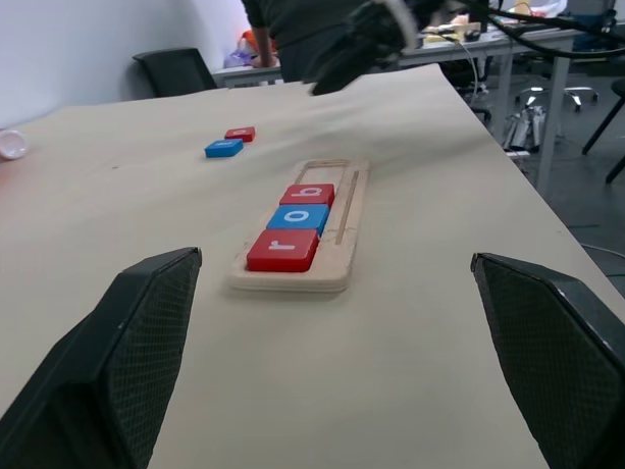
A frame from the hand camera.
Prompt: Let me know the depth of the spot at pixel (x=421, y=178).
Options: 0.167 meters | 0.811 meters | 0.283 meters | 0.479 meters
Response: 0.283 meters

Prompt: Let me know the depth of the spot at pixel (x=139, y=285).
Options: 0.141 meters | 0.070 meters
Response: 0.070 meters

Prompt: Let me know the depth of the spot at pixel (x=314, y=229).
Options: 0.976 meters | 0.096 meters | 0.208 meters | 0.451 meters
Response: 0.208 meters

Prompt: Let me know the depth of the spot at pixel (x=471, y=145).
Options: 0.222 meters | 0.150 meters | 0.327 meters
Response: 0.327 meters

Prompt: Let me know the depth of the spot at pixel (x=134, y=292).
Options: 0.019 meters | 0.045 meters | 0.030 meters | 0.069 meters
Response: 0.069 meters

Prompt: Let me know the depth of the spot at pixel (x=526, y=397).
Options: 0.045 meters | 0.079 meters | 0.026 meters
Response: 0.079 meters

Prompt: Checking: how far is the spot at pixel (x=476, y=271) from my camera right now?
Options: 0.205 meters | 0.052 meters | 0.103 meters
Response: 0.103 meters

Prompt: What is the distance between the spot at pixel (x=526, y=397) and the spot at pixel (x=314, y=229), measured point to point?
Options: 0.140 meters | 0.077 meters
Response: 0.140 meters

